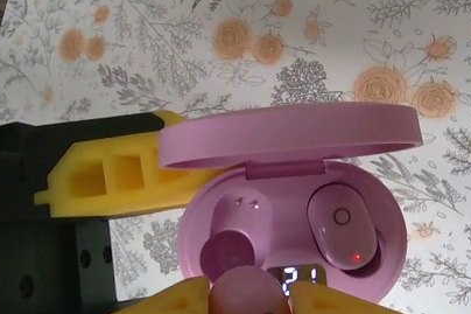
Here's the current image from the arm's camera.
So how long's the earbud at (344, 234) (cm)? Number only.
2.1
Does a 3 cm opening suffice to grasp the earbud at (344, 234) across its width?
Yes
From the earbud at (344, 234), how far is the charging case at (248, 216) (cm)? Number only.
2.4
